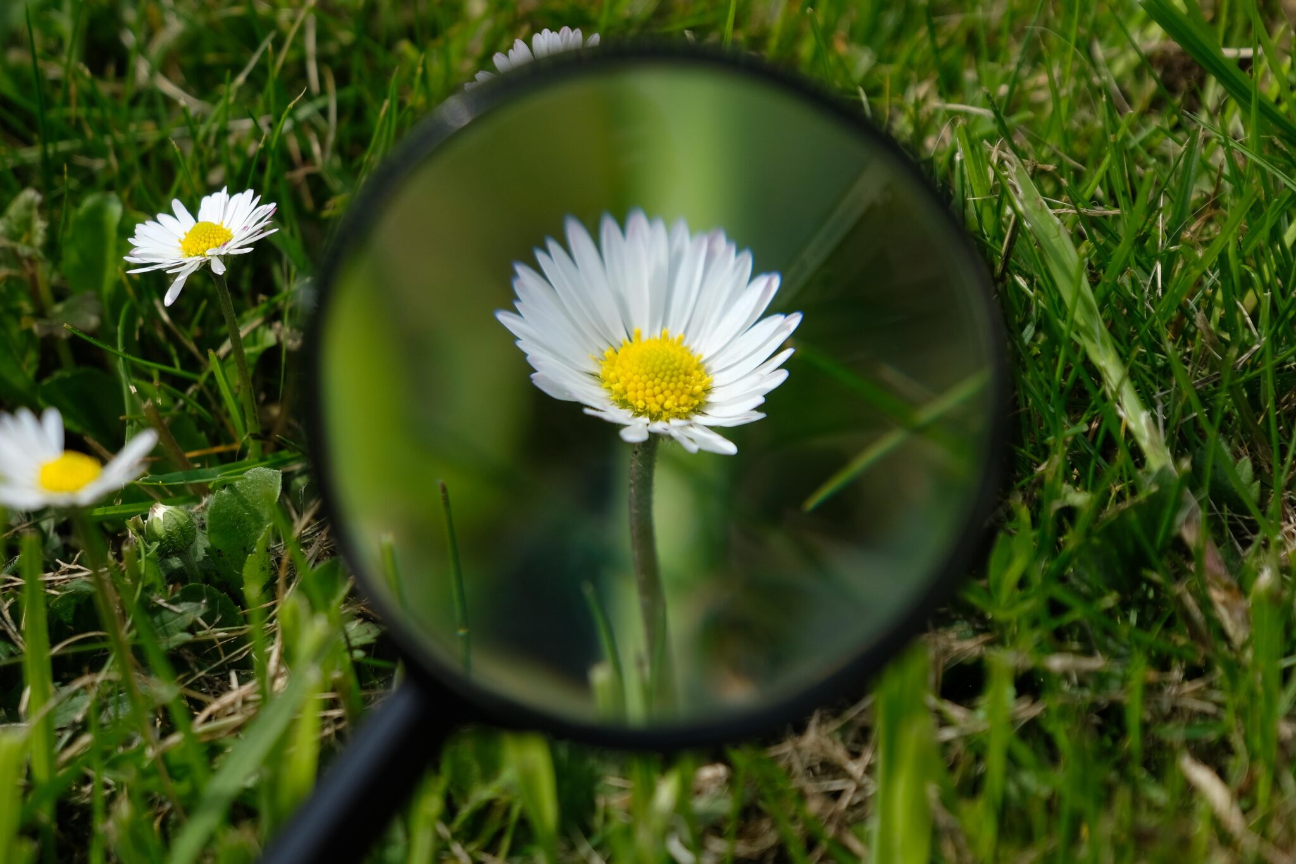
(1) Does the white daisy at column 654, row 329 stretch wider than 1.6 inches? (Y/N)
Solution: N
